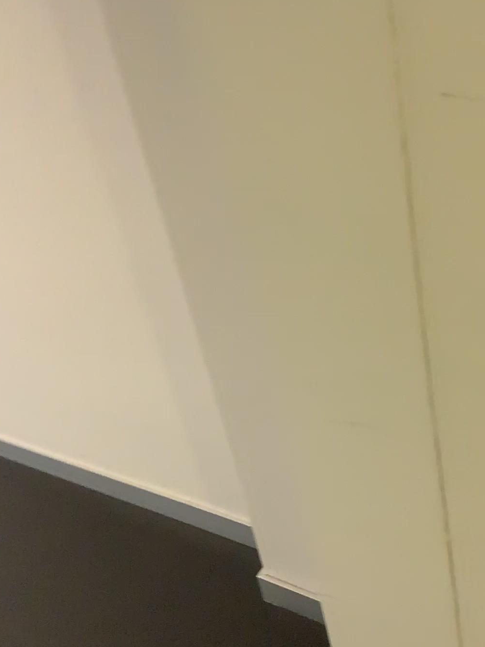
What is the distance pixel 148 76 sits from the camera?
1216mm

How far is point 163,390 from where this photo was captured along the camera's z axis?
6.02 feet

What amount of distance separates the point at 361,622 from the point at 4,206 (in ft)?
4.02

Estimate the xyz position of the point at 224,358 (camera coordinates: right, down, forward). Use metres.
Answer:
(-0.03, 0.06, 1.43)

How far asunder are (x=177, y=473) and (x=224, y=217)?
1020 mm

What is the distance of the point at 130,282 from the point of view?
1699mm

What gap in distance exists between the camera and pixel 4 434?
250 cm

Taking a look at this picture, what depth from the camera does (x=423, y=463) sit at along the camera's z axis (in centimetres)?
109

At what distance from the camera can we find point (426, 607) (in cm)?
125

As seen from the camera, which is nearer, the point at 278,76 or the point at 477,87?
the point at 477,87

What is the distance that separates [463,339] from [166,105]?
592mm

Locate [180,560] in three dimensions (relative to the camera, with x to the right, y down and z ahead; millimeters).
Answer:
(-158, 609, 1955)

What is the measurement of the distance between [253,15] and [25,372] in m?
1.53

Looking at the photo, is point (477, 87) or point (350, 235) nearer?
point (477, 87)

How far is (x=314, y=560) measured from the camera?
138 centimetres

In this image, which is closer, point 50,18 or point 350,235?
point 350,235

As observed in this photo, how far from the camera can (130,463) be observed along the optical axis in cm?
210

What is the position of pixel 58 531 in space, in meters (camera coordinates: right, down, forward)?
(-0.52, 0.59, 2.16)

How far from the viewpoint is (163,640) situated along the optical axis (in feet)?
5.70

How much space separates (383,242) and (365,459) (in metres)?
0.37

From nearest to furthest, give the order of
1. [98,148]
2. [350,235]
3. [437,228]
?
1. [437,228]
2. [350,235]
3. [98,148]

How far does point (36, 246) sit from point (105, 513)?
2.63 feet

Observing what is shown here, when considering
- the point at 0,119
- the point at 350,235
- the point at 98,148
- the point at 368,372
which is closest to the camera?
the point at 350,235
